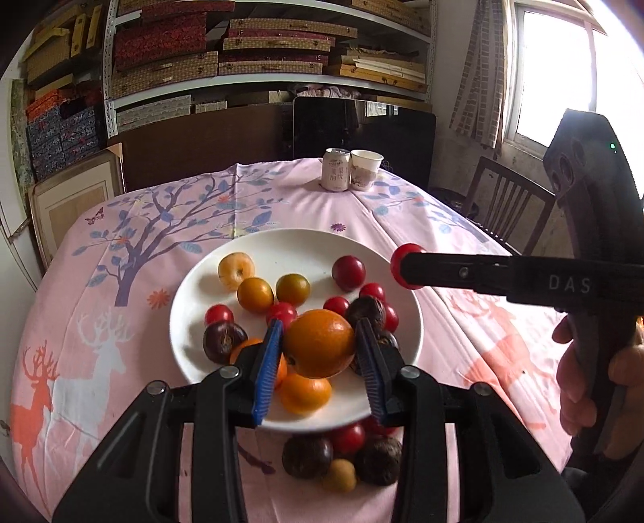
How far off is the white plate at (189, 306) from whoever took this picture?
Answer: 23.7 cm or so.
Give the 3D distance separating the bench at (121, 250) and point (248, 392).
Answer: About 42.0 cm, straight-line.
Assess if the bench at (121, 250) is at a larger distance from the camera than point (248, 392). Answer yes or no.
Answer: Yes
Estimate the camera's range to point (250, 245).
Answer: The depth is 31.5 cm.
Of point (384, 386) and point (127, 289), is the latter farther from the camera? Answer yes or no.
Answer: Yes
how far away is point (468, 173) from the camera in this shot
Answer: About 129.3 cm from the camera.
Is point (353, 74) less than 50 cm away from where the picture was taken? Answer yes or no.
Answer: No
